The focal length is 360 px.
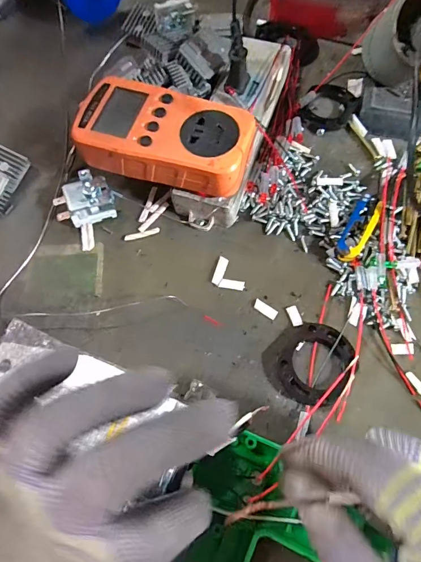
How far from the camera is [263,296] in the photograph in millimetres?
282

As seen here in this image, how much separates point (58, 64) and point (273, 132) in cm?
24.5

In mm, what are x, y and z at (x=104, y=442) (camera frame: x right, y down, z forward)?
(-39, 60, 133)

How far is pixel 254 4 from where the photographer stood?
396mm

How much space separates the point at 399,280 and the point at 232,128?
17.3 cm

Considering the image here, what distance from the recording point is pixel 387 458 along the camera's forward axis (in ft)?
0.487

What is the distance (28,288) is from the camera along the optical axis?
11.21 inches

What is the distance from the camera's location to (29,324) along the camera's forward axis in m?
0.269

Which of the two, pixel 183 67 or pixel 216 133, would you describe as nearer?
pixel 216 133

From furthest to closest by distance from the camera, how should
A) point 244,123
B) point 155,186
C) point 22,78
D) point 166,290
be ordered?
point 22,78 > point 155,186 > point 166,290 > point 244,123

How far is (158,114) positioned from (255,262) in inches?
5.27

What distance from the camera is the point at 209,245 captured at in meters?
0.295

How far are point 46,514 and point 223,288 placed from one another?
0.188m

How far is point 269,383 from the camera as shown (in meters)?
0.258

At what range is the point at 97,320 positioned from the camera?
0.274m

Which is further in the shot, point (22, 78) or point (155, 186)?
point (22, 78)

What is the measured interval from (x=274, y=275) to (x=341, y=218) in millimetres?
76

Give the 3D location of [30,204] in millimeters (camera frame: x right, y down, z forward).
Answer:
(-157, -66, 312)

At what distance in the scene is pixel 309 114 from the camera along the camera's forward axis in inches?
13.34

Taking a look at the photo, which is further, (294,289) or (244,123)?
(294,289)

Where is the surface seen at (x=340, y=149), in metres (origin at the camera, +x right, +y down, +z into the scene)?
(0.119, -0.120, 0.327)

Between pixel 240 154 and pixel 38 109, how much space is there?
0.238 m

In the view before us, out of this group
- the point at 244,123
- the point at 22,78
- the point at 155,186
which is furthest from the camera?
the point at 22,78
